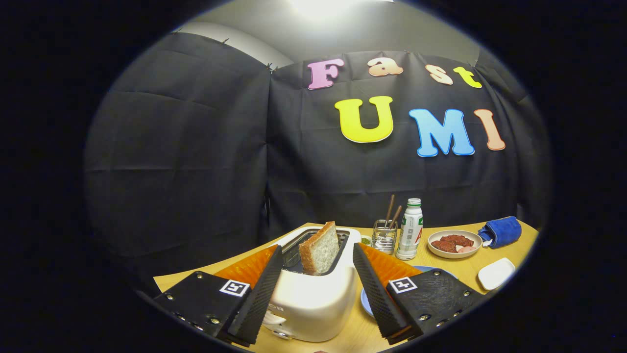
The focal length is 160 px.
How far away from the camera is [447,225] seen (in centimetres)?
55.3

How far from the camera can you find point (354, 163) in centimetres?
72.7

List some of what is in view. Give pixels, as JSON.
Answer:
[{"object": "smooth rounded toaster", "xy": [313, 294]}]

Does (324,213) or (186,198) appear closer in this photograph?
(186,198)

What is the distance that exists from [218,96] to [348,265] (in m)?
0.889

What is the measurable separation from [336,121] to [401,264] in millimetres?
800

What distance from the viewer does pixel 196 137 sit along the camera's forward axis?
506 millimetres

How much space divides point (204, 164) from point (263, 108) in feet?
1.735

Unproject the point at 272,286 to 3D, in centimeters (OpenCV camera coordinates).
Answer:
(-3.5, 9.2, 8.8)

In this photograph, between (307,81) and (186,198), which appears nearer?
(186,198)

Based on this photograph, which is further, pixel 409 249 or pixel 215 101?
pixel 215 101

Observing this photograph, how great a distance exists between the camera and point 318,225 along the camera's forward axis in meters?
0.737

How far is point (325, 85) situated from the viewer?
795mm

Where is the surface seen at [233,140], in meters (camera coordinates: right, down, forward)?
(-0.417, -0.220, 0.680)

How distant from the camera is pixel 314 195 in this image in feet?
2.598

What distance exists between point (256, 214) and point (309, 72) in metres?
1.080

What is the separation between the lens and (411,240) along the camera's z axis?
337mm

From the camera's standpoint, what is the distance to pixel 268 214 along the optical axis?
2.950 ft
